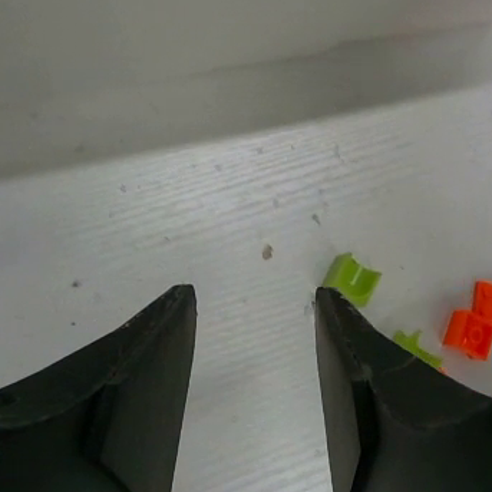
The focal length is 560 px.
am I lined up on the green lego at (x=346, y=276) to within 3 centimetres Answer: Nope
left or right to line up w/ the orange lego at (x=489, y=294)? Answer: Right
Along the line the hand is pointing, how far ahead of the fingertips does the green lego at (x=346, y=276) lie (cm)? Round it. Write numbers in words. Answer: Four centimetres
